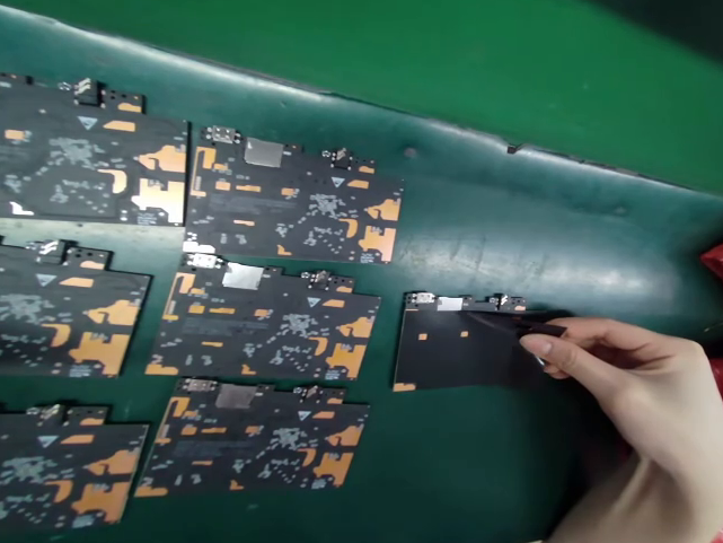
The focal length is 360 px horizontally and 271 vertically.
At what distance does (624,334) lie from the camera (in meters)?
0.177

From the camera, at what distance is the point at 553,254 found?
0.208m

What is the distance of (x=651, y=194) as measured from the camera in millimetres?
206

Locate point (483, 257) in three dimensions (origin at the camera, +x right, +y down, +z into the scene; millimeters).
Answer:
(72, -10, 201)

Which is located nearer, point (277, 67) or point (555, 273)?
point (277, 67)

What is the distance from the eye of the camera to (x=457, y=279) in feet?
0.659

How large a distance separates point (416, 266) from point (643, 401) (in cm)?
14.1

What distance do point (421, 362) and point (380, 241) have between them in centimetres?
9.5

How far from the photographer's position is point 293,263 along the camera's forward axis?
0.183m

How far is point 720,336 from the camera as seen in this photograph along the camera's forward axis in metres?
0.248

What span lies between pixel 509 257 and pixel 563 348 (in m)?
0.073

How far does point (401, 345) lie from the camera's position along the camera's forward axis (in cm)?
20.2

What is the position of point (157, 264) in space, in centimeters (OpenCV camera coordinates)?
(-8.4, -0.5, 17.4)

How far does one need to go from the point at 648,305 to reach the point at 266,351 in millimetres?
255

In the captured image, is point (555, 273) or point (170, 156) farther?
point (555, 273)

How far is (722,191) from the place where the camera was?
22.8cm

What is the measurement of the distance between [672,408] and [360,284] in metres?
0.170

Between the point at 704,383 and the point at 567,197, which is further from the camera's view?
the point at 567,197

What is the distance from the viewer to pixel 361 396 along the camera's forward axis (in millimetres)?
206

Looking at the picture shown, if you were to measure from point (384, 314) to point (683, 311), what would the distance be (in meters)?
0.235

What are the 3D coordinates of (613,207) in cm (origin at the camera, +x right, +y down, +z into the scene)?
(16.6, -5.5, 20.7)
